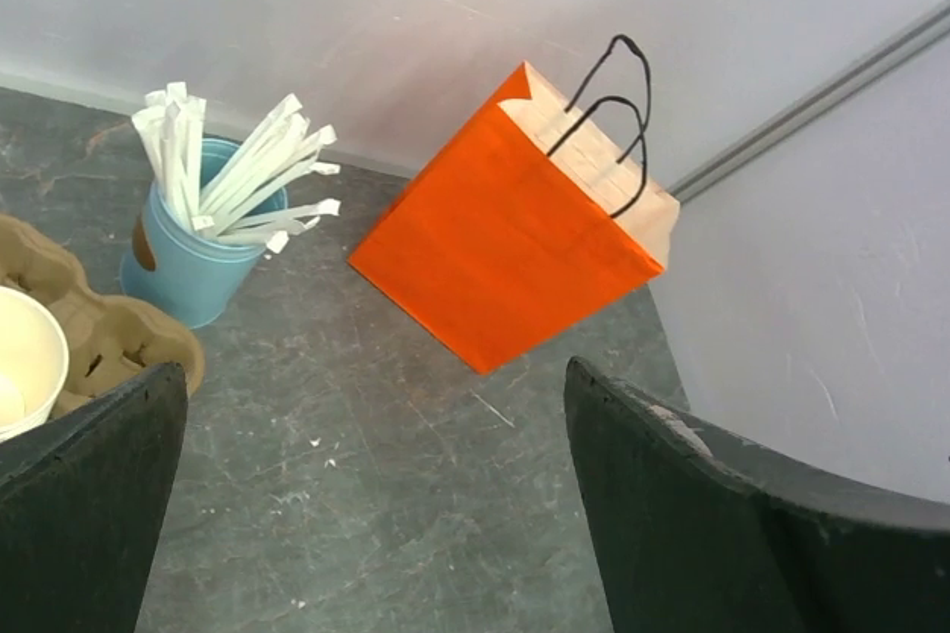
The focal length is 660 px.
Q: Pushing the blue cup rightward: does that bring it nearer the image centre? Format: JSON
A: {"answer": "yes"}
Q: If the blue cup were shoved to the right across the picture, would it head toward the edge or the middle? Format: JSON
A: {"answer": "the middle"}
